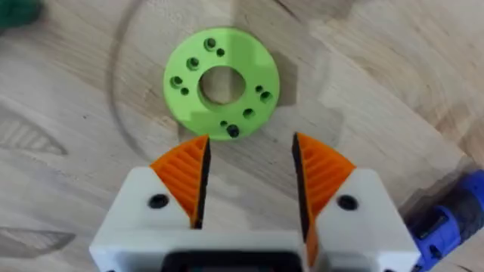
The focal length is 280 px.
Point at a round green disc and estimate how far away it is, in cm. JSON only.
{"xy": [222, 46], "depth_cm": 19.7}
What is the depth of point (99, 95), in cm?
22.7
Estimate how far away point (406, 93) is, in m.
0.24
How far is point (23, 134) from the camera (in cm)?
23.7
